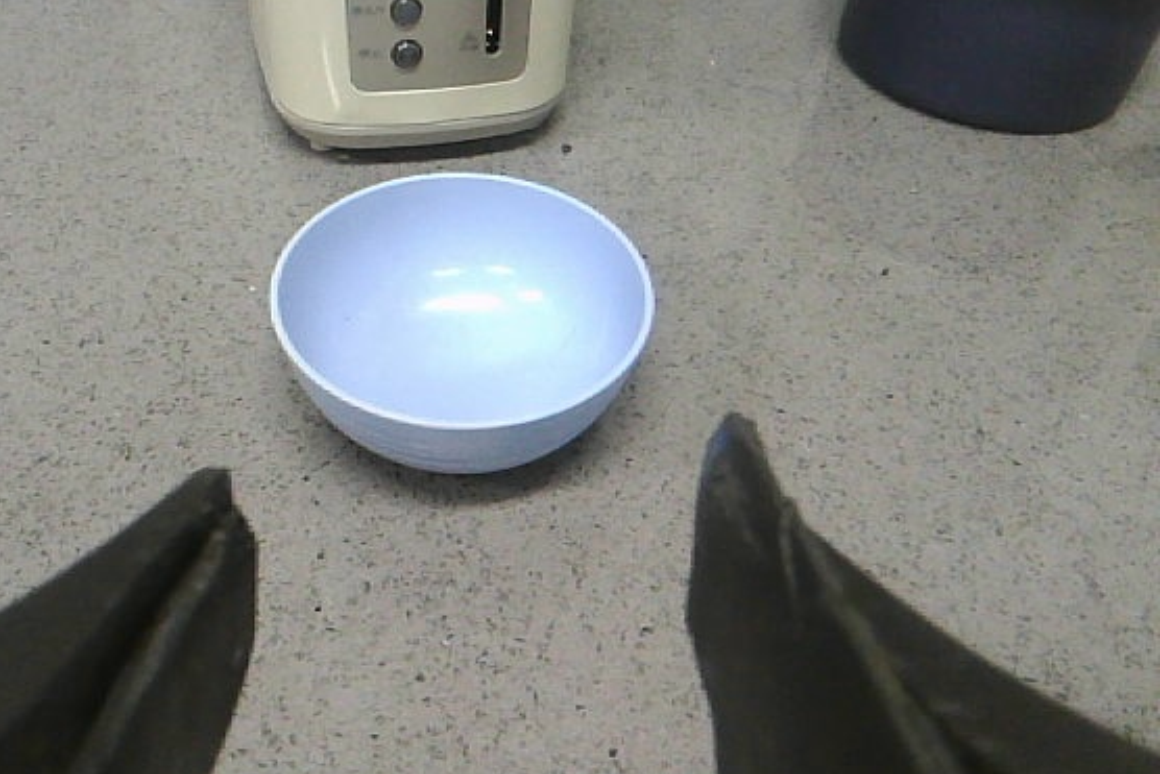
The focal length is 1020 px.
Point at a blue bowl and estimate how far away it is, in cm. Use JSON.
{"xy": [462, 318], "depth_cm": 40.8}
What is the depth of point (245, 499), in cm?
35.3
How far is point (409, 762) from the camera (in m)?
0.289
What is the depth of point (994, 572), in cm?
34.2
